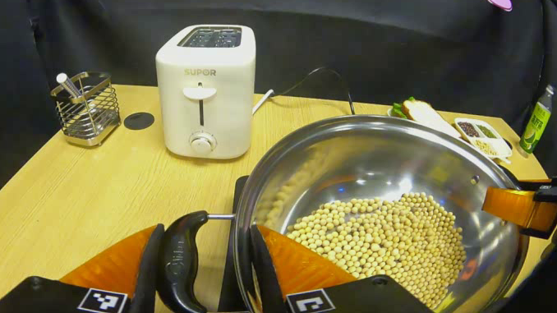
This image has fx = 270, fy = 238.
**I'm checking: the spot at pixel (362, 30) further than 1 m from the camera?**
nope

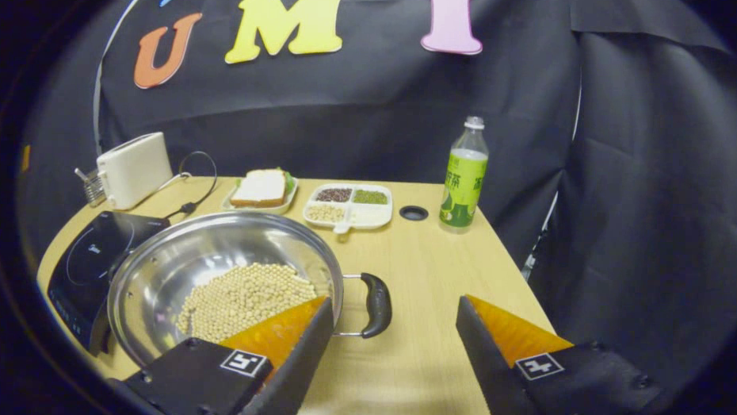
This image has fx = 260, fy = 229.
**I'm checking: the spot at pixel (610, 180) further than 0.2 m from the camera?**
yep

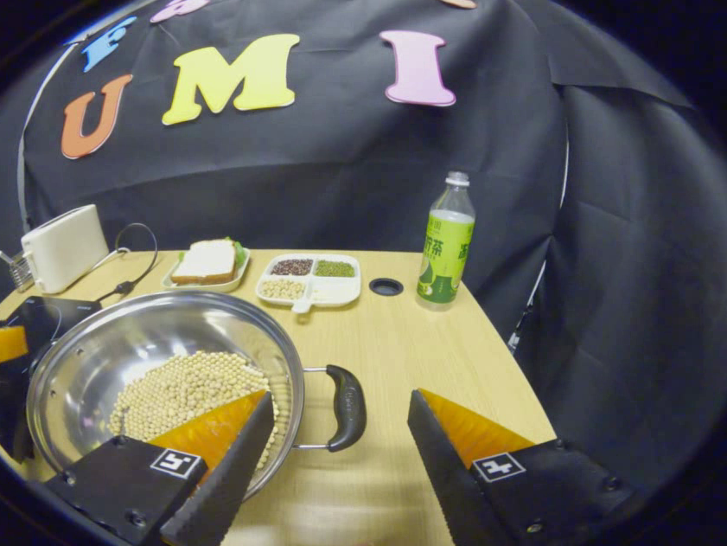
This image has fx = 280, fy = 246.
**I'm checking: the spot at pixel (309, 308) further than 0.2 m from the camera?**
yep

